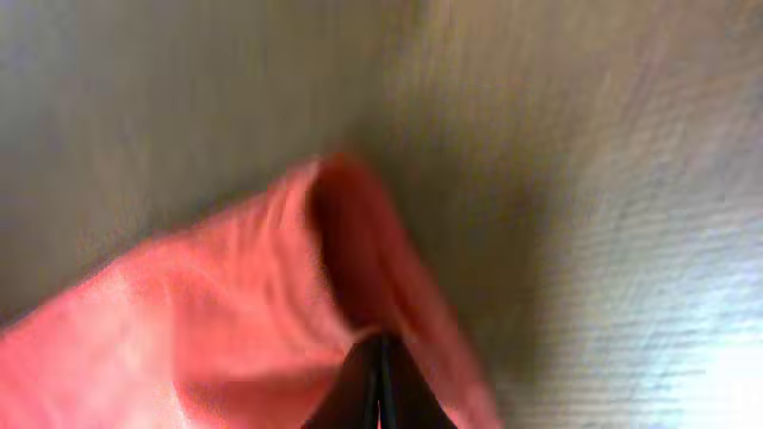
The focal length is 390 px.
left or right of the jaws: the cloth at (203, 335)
left

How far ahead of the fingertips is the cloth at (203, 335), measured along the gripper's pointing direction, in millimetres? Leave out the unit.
23

